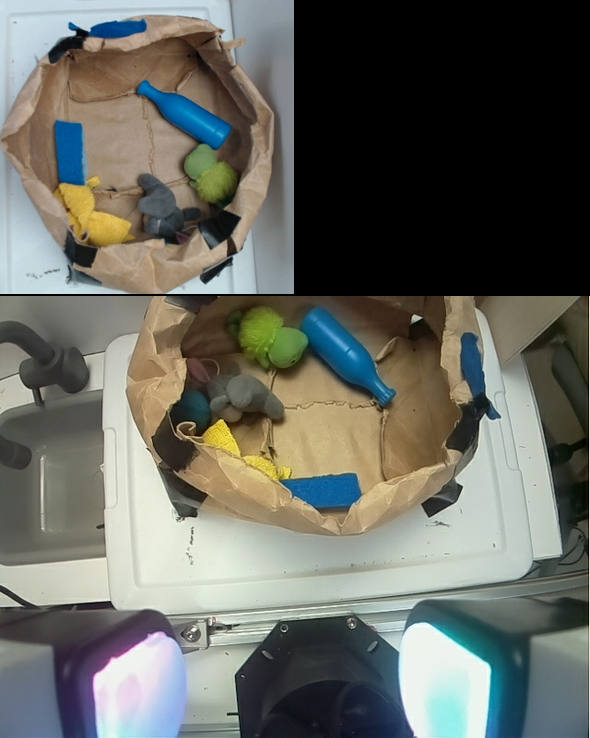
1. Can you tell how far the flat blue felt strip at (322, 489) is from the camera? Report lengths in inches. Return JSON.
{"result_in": 10.4}
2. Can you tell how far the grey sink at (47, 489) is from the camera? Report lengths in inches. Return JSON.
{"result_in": 14.9}
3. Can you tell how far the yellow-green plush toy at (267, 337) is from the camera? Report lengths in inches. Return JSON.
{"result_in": 10.5}
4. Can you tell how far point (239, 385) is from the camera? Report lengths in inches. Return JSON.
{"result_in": 9.7}
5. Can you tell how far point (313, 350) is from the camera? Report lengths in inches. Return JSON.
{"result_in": 11.3}
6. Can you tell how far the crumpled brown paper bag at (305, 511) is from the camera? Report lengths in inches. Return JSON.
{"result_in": 6.2}
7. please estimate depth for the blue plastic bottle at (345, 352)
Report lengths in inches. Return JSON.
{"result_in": 10.5}
